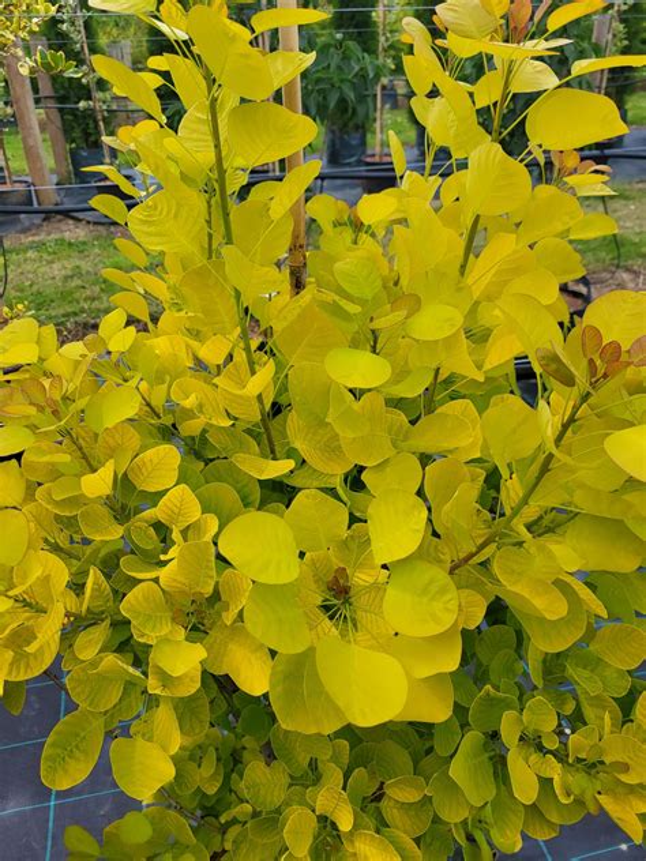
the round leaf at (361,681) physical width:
46 mm
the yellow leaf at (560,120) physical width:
44 mm
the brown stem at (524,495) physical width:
6 mm
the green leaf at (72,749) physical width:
42 mm
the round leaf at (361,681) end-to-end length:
70 mm
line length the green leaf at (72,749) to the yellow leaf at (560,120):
607 mm
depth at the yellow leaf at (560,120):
848 mm
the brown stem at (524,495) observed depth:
805 mm
